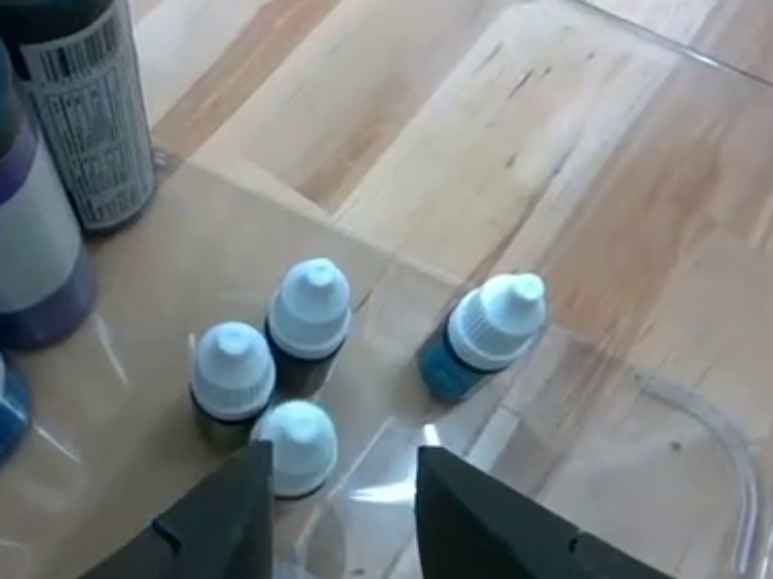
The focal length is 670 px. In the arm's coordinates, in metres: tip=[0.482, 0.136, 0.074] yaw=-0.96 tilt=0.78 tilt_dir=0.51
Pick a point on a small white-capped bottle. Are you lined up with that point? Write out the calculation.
Small white-capped bottle: at (297, 427)
Where the gripper would land if lowered vertically: (313, 540)
Gap right in the picture ≈ -0.007 m
Gap up in the picture ≈ 0.014 m
Picture right, in the arm's axes = (cos(yaw), sin(yaw)) = (cos(-0.96), sin(-0.96)) = (0.574, -0.819)
Picture up, in the arm's axes = (-sin(yaw), cos(yaw)) = (0.819, 0.574)
Move = gap right × picture right + gap up × picture up = -0.007 × (0.574, -0.819) + 0.014 × (0.819, 0.574) = (0.007, 0.014) m
New position = tip + move = (0.482, 0.136) + (0.007, 0.014) = (0.489, 0.150) m
Distance to move = √(0.007² + 0.014²) = 0.016 m
Lined up (within 0.02 m)? 0.016 < 0.02, so yes
